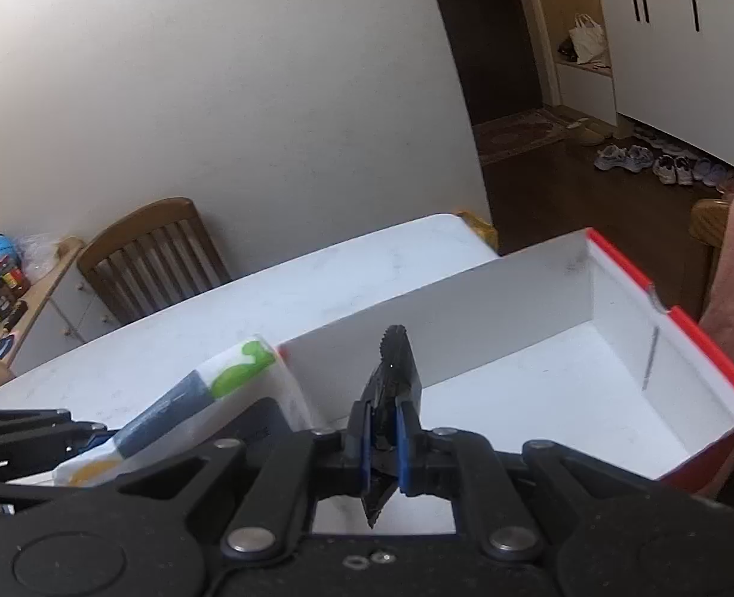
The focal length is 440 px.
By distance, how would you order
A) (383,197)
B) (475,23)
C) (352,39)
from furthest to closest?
(475,23)
(383,197)
(352,39)

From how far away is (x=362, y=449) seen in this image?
0.339ft

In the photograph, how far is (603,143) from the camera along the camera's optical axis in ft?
7.207

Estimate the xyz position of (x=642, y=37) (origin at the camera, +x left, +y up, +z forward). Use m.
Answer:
(-1.307, 1.271, 1.566)

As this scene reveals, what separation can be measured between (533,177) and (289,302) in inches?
77.45

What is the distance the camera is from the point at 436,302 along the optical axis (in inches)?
13.79

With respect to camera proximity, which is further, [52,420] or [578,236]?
[578,236]

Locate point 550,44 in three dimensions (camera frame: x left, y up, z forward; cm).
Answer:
(-118.5, 168.2, 240.3)

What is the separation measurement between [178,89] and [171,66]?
7.4 centimetres

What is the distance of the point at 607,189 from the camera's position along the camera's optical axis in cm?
187.0

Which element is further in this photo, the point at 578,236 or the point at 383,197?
the point at 383,197

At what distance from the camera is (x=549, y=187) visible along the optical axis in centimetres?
204.2

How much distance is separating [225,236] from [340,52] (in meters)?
0.645

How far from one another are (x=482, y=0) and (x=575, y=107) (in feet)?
3.067

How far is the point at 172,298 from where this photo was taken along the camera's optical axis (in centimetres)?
133.3

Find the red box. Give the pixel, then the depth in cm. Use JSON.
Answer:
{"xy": [716, 362], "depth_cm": 20.3}

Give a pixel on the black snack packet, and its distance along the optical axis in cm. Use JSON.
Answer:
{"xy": [390, 376], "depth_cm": 15.0}

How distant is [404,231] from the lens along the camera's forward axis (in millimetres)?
627

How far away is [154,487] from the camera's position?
2.78 inches
